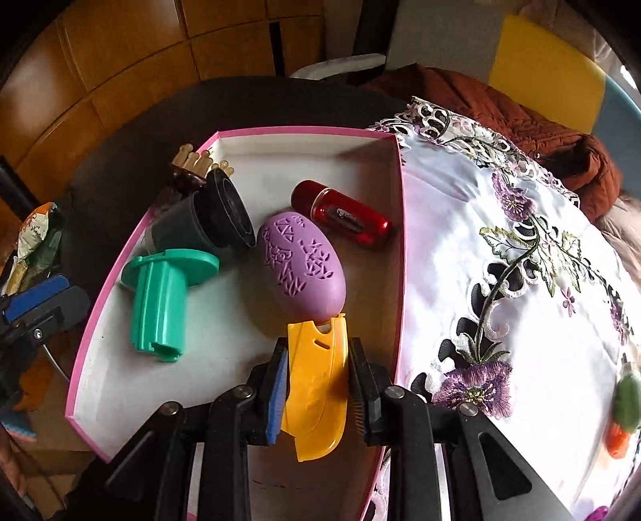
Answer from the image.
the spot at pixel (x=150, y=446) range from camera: 1.9 in
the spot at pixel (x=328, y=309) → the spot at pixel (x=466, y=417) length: 3.1 in
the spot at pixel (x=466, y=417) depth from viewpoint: 2.4 in
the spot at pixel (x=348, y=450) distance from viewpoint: 4.0 in
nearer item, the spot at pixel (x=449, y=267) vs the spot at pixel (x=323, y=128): The spot at pixel (x=449, y=267)
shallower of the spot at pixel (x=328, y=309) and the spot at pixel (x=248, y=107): The spot at pixel (x=328, y=309)
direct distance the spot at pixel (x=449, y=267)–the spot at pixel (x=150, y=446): 7.4 in
